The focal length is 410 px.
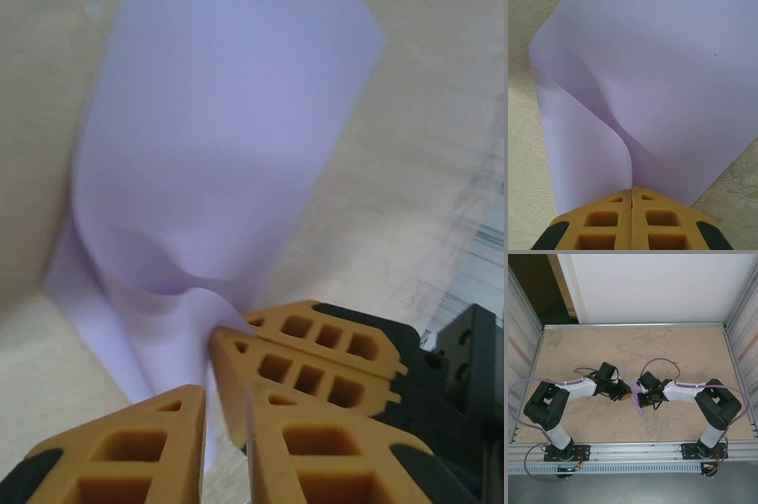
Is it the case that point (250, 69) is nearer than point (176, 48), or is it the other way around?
point (176, 48)

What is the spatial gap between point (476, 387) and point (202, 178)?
0.107 metres

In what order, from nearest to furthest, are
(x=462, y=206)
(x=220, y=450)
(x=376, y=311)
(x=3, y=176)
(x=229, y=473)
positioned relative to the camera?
(x=3, y=176) → (x=220, y=450) → (x=229, y=473) → (x=376, y=311) → (x=462, y=206)

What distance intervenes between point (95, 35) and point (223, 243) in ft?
0.249

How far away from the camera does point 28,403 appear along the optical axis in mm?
103

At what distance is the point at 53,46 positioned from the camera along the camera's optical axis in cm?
7.0

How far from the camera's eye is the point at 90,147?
8.4 cm

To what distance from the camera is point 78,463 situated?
59 mm

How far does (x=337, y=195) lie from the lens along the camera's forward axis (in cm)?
18.9

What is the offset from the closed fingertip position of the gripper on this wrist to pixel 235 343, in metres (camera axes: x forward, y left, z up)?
(0.053, -0.001, 0.001)

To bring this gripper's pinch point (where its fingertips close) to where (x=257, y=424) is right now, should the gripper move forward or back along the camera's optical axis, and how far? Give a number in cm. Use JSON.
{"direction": "back", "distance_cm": 2.3}

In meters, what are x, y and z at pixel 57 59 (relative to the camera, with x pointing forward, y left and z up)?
(0.071, 0.036, 0.035)

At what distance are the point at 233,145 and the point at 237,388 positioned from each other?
3.09 inches

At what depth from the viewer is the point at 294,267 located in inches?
7.41

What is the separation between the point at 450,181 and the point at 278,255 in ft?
0.741

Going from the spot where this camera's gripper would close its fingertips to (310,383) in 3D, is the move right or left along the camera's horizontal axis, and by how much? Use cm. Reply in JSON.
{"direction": "right", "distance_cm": 2.6}

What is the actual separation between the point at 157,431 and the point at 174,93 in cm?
7.3

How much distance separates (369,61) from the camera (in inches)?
6.17

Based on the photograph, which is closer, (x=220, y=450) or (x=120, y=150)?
(x=120, y=150)

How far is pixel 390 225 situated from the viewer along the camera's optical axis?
0.269 meters

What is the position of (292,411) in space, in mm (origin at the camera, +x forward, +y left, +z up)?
(75, -7, -29)

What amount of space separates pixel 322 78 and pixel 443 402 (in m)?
0.109

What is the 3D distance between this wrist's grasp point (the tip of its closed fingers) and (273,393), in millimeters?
16

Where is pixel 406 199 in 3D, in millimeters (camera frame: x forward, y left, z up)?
(270, -99, 33)

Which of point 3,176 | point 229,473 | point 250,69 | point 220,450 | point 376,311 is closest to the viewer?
point 3,176

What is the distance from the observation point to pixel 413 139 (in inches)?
9.00

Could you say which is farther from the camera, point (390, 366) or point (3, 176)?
point (390, 366)
